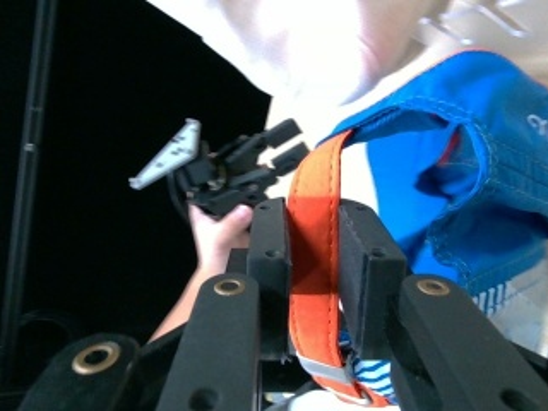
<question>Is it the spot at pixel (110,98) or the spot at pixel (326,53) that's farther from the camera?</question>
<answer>the spot at pixel (110,98)</answer>
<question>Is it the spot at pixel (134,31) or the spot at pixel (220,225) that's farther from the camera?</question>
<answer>the spot at pixel (134,31)</answer>
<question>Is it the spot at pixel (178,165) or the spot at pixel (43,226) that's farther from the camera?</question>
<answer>the spot at pixel (43,226)</answer>
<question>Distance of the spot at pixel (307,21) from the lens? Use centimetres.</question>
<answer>about 18.6 centimetres</answer>
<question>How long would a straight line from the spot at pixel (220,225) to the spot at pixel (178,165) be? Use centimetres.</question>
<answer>about 7.7 centimetres</answer>
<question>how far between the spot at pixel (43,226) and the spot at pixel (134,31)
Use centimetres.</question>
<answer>about 65.4 centimetres</answer>
